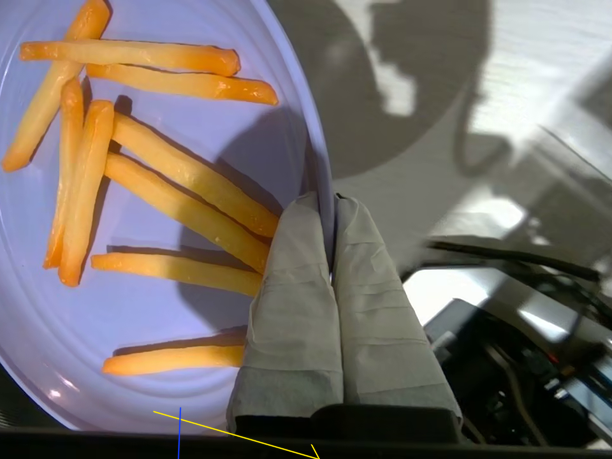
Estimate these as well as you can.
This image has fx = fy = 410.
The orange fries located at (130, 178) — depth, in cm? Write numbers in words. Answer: fifteen centimetres
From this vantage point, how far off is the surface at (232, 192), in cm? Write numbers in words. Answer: thirteen centimetres
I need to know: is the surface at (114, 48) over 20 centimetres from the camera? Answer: no
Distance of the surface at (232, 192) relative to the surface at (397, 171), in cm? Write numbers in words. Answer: fifteen centimetres
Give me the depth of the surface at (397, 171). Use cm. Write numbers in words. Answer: twenty-six centimetres
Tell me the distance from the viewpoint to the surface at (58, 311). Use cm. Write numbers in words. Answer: eighteen centimetres
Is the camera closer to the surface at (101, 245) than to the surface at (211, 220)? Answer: no
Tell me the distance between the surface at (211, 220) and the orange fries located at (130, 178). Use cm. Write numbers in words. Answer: four centimetres
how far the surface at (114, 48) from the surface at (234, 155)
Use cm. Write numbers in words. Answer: six centimetres
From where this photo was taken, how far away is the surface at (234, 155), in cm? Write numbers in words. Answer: fourteen centimetres
